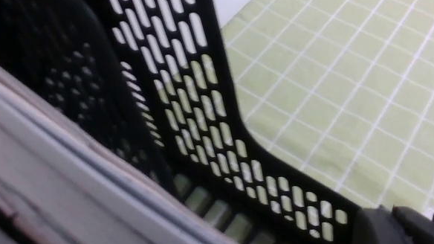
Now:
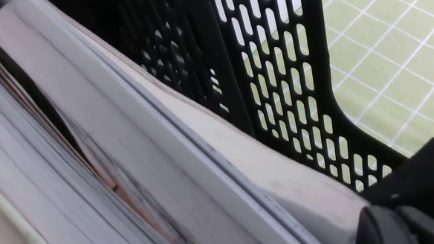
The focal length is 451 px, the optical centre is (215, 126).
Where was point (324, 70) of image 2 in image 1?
[233, 98]
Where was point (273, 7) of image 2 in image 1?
[180, 38]
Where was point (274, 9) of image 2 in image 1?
[181, 40]
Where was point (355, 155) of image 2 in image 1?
[269, 178]
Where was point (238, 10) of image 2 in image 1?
[147, 39]
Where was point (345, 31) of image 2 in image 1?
[259, 58]
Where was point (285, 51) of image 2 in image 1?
[196, 79]
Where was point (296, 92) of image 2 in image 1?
[210, 118]
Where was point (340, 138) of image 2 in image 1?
[254, 162]
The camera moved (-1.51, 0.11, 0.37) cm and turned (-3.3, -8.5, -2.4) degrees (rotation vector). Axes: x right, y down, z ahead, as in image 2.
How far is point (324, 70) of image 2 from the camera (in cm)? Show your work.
In image 1: (233, 98)
Lens distortion: small
With the camera's turn undone = (233, 98) rotated by (3.3, 8.5, 2.4) degrees = (303, 73)
Disparity in x = 303 - 324 = -21 px
Pixels from centre = 303 - 215 = 88 px
Depth = (focal length * move right - pixels from centre * move ahead) / disparity = (451 * (-1.51) - 88 * 0.37) / (-21) = (-681.01 - 32.56) / (-21) = -713.57 / (-21) = 34.0 cm
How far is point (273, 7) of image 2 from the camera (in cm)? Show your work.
In image 1: (180, 38)
Lens distortion: small
With the camera's turn undone = (180, 38) rotated by (3.3, 8.5, 2.4) degrees = (251, 11)
Disparity in x = 251 - 273 = -22 px
Pixels from centre = 251 - 215 = 36 px
Depth = (focal length * move right - pixels from centre * move ahead) / disparity = (451 * (-1.51) - 36 * 0.37) / (-22) = (-681.01 - 13.32) / (-22) = -694.33 / (-22) = 31.6 cm
